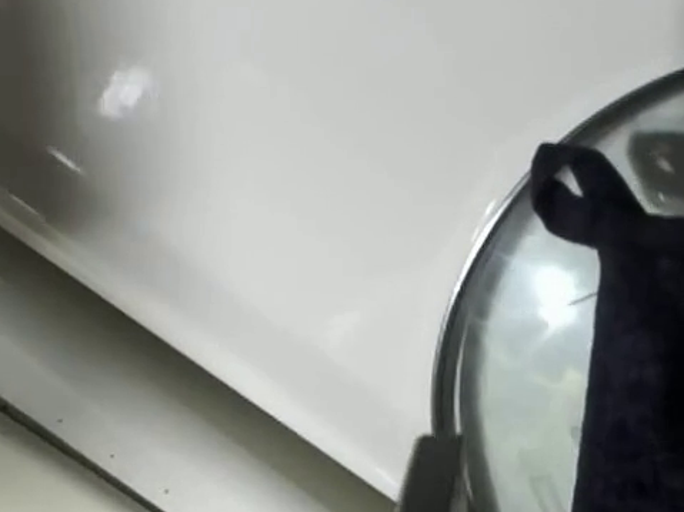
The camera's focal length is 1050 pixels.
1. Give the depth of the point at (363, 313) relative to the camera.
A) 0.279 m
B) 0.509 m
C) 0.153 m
A) 0.279 m
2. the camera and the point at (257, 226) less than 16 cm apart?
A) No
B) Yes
A) No
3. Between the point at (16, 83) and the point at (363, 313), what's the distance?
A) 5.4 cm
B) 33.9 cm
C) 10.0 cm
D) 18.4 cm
C) 10.0 cm
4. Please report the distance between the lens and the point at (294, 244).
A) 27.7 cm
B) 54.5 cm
A) 27.7 cm
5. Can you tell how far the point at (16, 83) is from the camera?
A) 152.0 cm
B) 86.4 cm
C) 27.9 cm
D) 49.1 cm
C) 27.9 cm
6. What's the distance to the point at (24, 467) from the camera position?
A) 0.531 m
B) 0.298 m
B) 0.298 m
